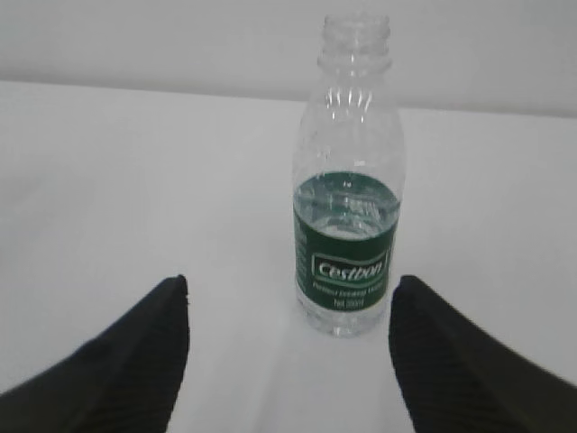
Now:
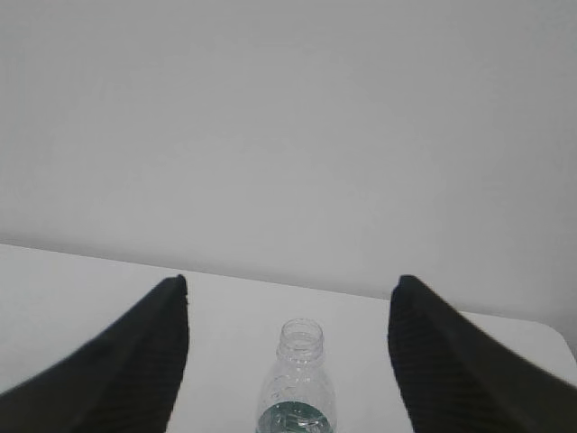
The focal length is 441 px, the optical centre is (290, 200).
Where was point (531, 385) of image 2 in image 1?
on the gripper
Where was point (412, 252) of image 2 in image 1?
[483, 43]
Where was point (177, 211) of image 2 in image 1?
[184, 18]
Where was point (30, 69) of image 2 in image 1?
out of view
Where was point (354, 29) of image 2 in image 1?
out of view
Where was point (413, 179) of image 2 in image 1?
out of view
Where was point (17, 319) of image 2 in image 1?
[14, 145]
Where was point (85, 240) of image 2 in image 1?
[86, 70]
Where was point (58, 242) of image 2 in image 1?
[57, 75]
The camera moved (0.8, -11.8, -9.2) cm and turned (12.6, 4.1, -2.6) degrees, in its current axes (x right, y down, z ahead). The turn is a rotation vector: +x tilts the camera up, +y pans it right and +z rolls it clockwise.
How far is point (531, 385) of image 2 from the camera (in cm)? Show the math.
Same point in image 1: it moves with the camera, so can't triangulate
Depth by eye ≈ 7.0 cm
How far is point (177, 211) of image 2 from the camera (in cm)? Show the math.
Same point in image 1: (184, 18)
Lens distortion: small
Without the rotation = (184, 18) rotated by (-12.6, -4.1, 2.6) degrees = (164, 116)
Shift in y = 116 - 211 = -95 px
Pixels from centre = 116 - 200 = -84 px
Depth = (focal length × move down - pixels from centre × move ahead) / shift = (441 × (-11.8) - (-84) × (-9.2)) / (-95) = (-5203.8 - 772.8) / (-95) = -5976.6 / (-95) = 62.9 cm
